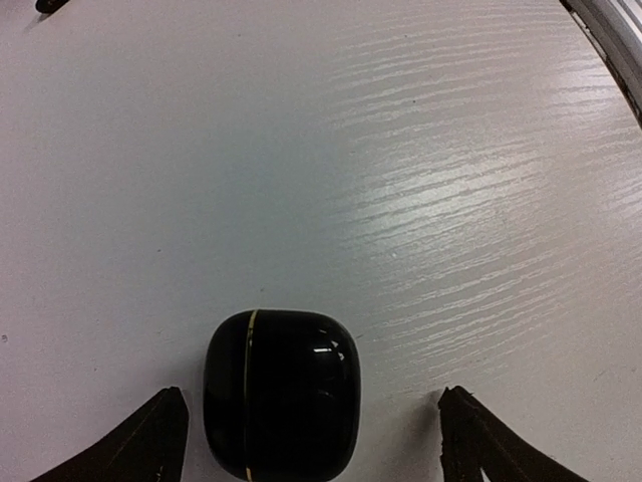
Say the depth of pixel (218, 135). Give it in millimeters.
122
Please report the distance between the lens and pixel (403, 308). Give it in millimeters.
106
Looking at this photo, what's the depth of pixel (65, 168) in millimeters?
125
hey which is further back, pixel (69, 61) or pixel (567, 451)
pixel (69, 61)
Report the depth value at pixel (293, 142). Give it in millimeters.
120
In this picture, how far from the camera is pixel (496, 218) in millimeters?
110
